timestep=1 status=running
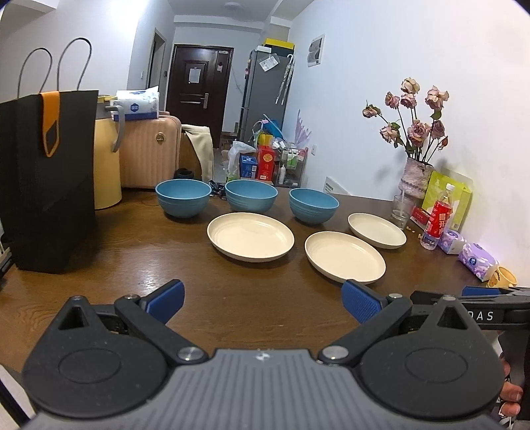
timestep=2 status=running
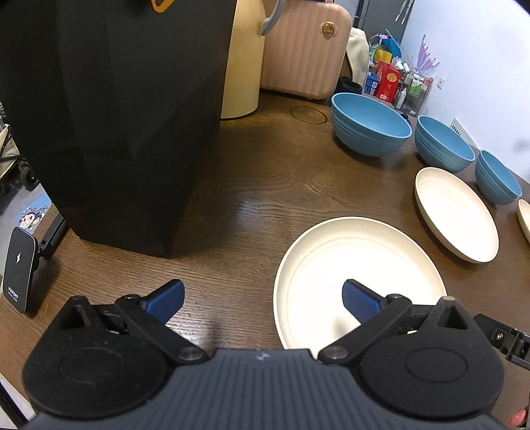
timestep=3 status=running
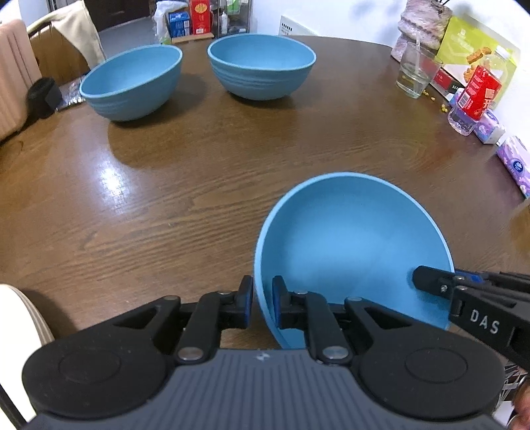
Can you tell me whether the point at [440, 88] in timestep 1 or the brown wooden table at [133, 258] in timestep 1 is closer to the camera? The brown wooden table at [133, 258] in timestep 1.
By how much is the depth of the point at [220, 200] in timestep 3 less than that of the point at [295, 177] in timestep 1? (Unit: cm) 229.5 centimetres.
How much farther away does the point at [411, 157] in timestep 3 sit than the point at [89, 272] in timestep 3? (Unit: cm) 11.6 centimetres.
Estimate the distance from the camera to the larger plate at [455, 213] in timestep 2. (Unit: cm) 33.9 centimetres.
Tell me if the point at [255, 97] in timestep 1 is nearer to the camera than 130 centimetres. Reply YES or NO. NO.
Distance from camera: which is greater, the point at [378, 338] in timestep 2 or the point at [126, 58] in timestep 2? The point at [126, 58] in timestep 2.
